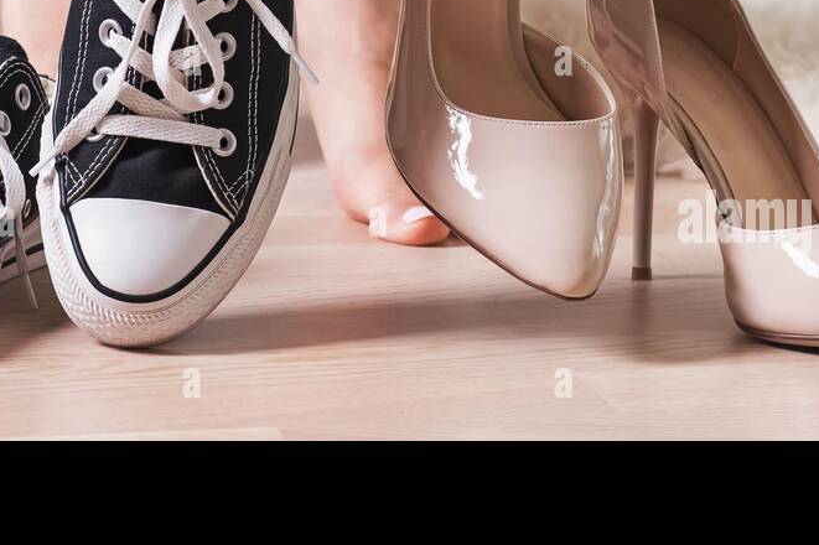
Depth reading at the white rubber toe cap at (143, 242) (m)?
0.851 m

Please estimate how far the tied shoelace bow at (169, 30) lies from the white rubber toe cap at (143, 242). [m]
0.082 m

Work out how far the nude patent high heel at (468, 25) is from the camera's viewpoint. [m]
0.991 m

What's the spatial distance between the black canvas sneaker at (179, 32) and the nude patent high heel at (468, 25) (m)?
0.158 m

Pixel (198, 143) is how far from pixel (108, 323) (m)?
0.077 m

